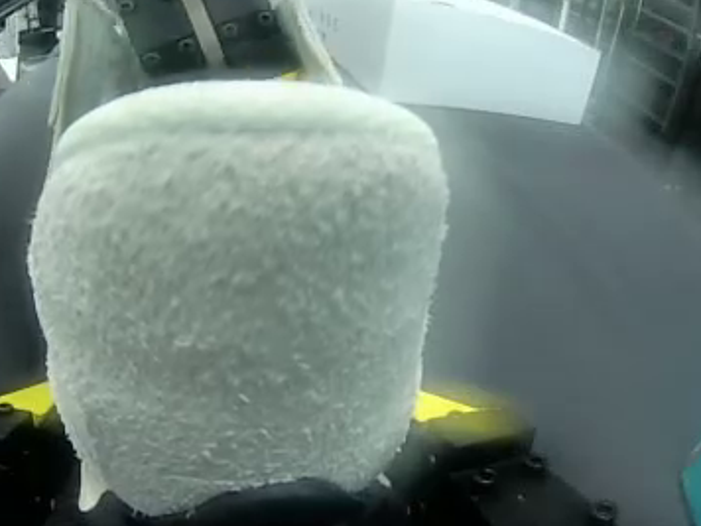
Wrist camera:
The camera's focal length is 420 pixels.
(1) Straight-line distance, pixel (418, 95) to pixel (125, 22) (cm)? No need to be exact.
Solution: My estimate is 30 centimetres.
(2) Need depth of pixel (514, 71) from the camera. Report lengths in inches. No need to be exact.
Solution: Looks like 15 inches.
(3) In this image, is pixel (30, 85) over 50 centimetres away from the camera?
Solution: No.
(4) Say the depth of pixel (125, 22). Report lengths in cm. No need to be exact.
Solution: Looks like 10 centimetres.
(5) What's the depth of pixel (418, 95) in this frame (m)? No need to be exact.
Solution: About 0.36 metres from the camera.
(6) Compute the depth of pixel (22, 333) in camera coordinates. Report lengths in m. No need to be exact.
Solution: That's 0.12 metres.
